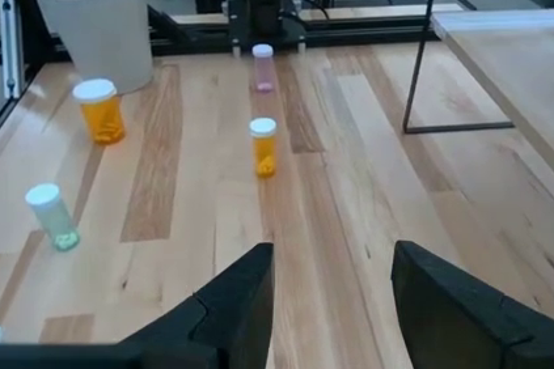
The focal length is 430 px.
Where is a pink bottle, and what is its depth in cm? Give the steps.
Position in the image: (261, 50)
Edges: (261, 44), (266, 91)
Size in pixels = sqrt((266 - 261)^2 + (91 - 44)^2) = 47 px
Actual size ≈ 6.6 cm
Depth = focal length * actual size / size in pixels = 430 * 6.6 / 47 = 60.4 cm
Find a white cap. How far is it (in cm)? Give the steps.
Position in the image: (93, 92)
Edges: (72, 90), (115, 90)
Size in pixels = 115 - 72 = 43 px
Actual size ≈ 4.8 cm
Depth = focal length * actual size / size in pixels = 430 * 4.8 / 43 = 48.0 cm
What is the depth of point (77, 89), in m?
0.477
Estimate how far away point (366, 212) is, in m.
0.426
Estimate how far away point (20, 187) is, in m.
0.452
